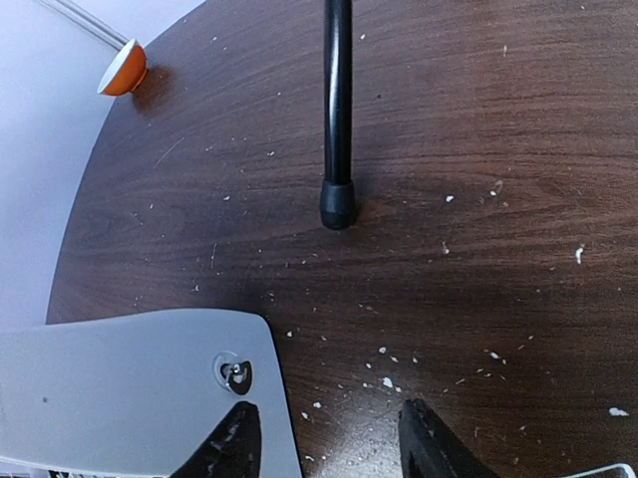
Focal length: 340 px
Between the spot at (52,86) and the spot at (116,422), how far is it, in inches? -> 29.1 inches
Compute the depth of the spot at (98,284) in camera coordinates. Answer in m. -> 0.341 metres
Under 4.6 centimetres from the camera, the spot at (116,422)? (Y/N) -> N
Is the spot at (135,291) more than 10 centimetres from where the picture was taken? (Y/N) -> Y
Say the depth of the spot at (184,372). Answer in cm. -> 13.5 centimetres
